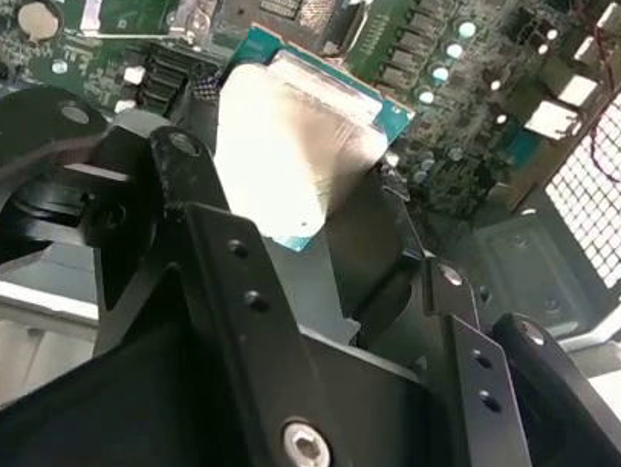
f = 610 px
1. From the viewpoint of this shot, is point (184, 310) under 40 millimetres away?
no
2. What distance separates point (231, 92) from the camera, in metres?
Somewhere near 0.134 metres.
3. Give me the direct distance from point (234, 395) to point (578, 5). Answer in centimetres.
That's roughly 30.5 centimetres.
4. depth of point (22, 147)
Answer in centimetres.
Its depth is about 8.4 centimetres.
